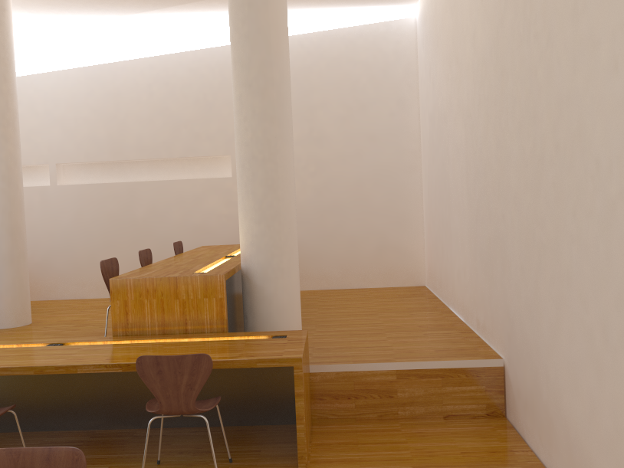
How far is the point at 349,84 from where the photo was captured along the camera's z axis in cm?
792

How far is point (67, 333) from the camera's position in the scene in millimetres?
5884

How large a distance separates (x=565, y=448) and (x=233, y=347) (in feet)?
6.00

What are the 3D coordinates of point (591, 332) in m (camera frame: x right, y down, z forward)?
(1.16, 0.41, 2.85)

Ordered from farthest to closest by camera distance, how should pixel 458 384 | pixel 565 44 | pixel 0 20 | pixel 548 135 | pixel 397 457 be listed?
1. pixel 0 20
2. pixel 458 384
3. pixel 397 457
4. pixel 548 135
5. pixel 565 44

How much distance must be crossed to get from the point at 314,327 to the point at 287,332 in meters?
1.40

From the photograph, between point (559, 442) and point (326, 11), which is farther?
point (326, 11)

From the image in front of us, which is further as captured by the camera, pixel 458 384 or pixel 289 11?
pixel 289 11

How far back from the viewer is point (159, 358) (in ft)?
11.1

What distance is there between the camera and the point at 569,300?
3.09 metres

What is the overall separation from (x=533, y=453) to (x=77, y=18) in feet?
21.6

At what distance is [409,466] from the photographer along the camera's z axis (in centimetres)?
362

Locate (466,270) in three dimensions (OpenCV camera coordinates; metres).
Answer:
(1.24, 0.30, 5.50)

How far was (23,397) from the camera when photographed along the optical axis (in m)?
4.42

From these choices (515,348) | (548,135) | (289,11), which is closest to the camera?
(548,135)

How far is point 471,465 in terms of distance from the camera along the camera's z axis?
3.61 m

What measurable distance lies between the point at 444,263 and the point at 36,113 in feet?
16.7

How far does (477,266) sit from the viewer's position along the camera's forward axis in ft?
16.6

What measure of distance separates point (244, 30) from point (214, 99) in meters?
3.31

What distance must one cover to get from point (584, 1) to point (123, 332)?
3283mm

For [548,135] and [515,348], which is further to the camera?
[515,348]

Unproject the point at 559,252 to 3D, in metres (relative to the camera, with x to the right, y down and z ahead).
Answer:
(1.16, 0.09, 3.21)

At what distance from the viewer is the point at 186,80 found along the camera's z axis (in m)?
7.98
